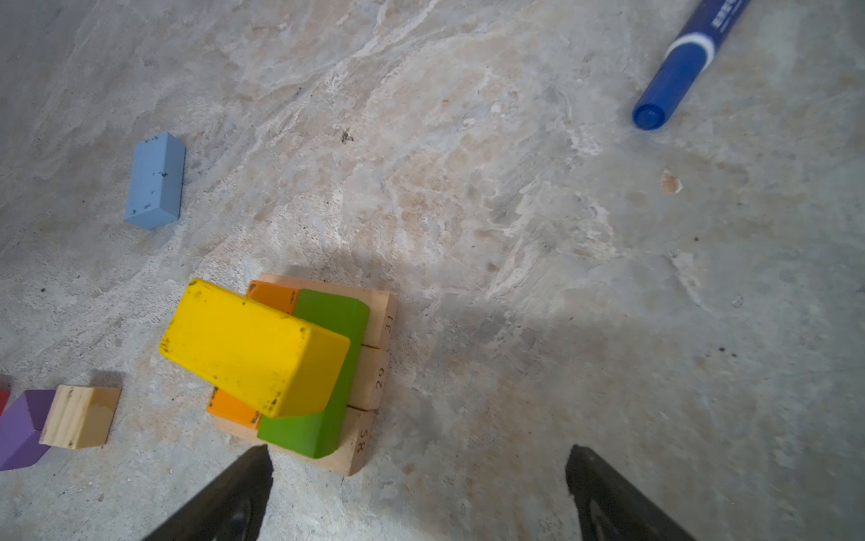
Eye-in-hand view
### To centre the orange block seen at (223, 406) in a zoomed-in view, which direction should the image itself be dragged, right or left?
right

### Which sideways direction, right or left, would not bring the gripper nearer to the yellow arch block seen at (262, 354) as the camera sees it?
right

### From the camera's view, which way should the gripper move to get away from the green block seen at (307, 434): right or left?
right

